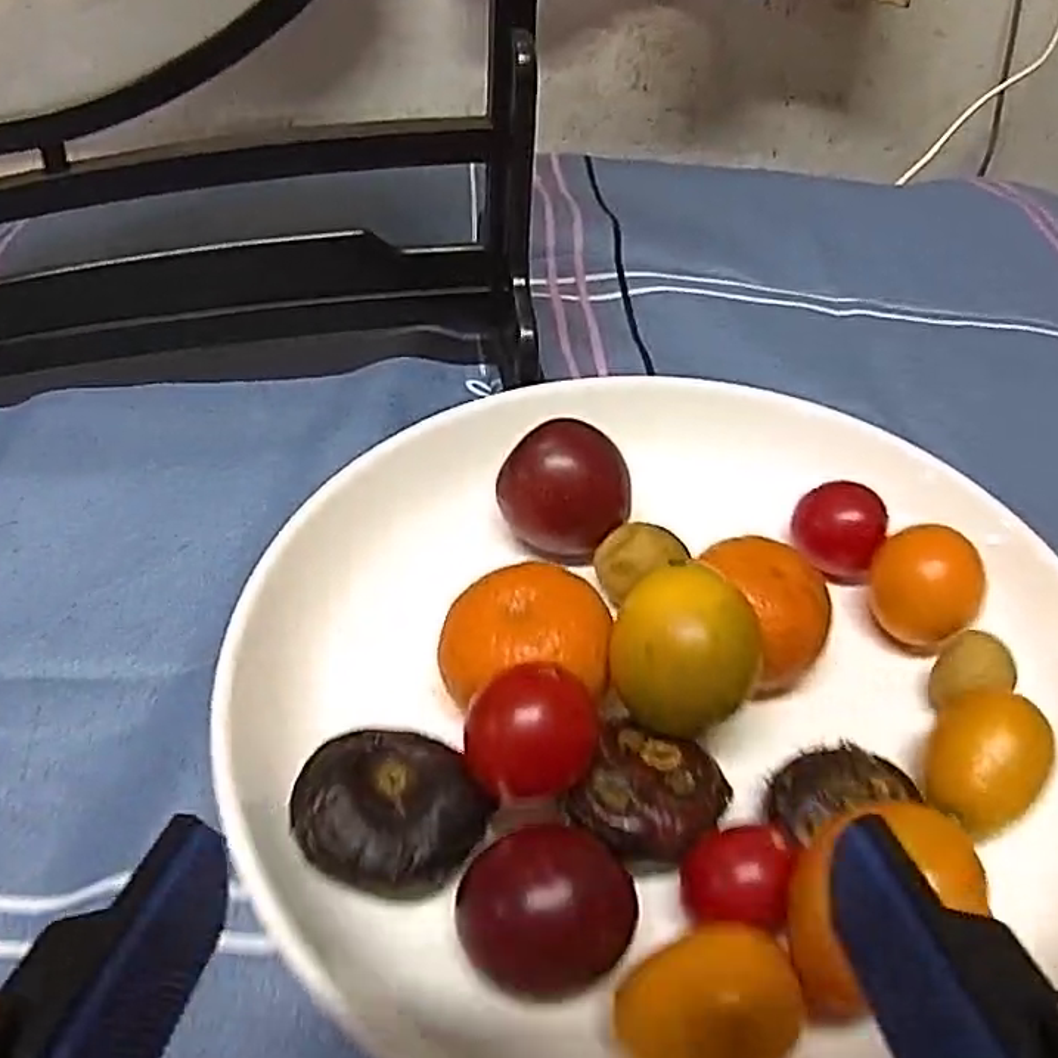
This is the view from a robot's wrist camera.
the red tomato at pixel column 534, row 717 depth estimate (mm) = 192
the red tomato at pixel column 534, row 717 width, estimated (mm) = 29
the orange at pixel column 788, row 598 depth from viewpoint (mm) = 235
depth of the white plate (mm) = 253
